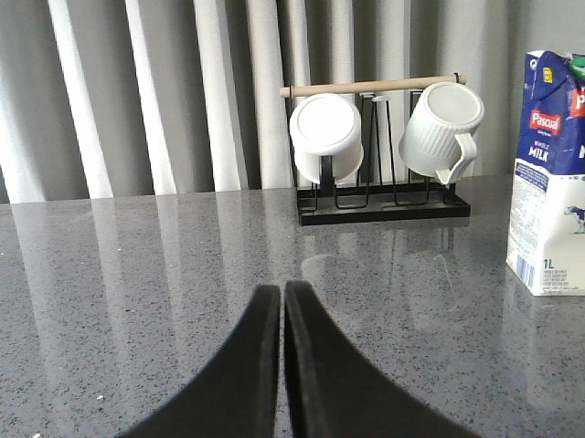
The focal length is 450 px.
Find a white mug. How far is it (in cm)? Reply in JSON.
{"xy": [437, 148], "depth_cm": 55.0}
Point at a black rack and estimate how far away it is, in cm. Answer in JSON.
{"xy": [419, 198], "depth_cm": 65.7}
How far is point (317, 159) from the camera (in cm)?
54.9
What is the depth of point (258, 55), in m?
0.724
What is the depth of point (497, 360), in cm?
31.6
